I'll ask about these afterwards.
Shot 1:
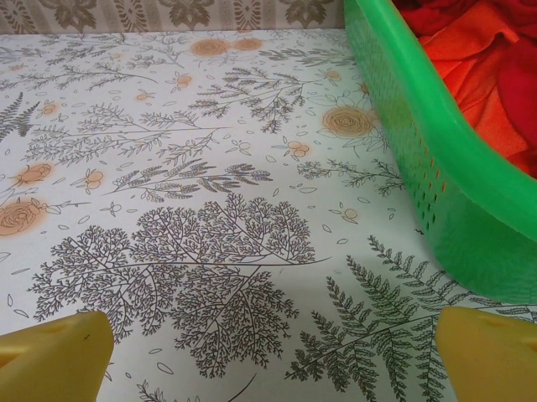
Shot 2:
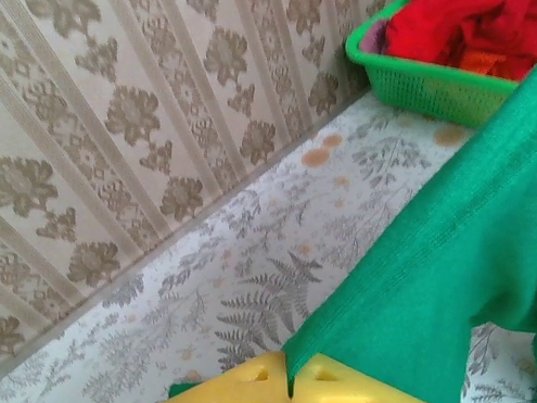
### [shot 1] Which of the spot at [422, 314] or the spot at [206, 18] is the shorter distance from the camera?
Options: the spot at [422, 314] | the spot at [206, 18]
the spot at [422, 314]

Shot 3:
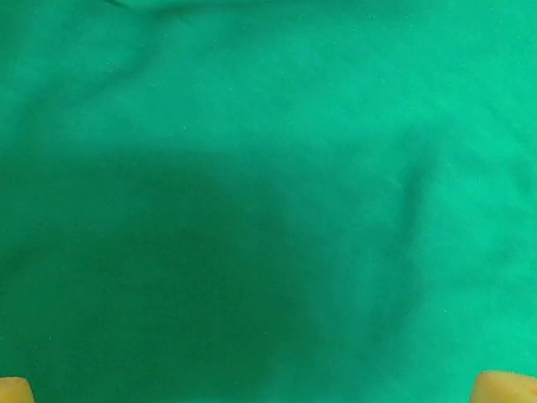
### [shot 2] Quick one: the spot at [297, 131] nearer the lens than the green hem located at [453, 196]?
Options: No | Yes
No

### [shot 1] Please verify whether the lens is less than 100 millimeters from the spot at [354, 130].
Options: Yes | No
No

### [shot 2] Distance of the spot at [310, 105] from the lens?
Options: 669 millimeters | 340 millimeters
669 millimeters

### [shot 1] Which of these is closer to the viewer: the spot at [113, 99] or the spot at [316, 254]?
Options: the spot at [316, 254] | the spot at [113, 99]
the spot at [316, 254]

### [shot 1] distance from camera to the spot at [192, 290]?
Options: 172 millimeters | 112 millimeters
172 millimeters

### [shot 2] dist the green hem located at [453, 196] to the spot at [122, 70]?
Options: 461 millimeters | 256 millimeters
461 millimeters

